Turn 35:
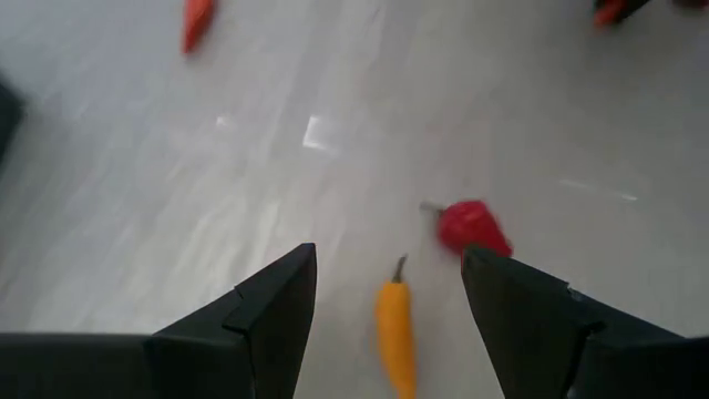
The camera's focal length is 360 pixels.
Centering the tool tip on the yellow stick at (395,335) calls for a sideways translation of 0.7 centimeters right.
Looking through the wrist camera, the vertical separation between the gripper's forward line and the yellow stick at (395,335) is 5.4 centimeters down.
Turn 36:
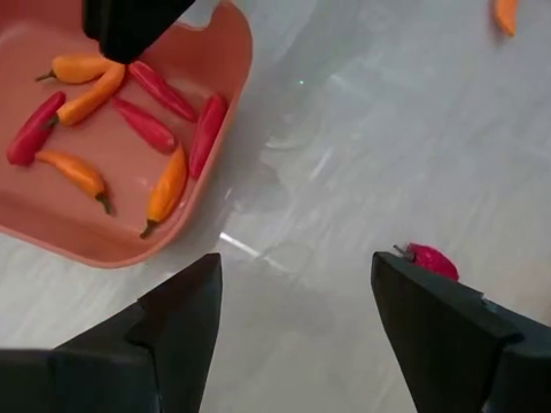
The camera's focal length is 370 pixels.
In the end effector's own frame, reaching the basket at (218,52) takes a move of 3.5 centimeters left, 6.8 centimeters up and 13.6 centimeters forward.
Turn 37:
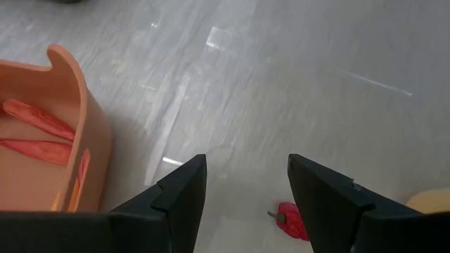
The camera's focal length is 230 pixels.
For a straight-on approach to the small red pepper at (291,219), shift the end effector 3.8 centimeters right and 6.5 centimeters down.
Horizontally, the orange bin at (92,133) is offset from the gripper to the left.
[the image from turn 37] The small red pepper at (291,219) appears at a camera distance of 16.8 centimeters.
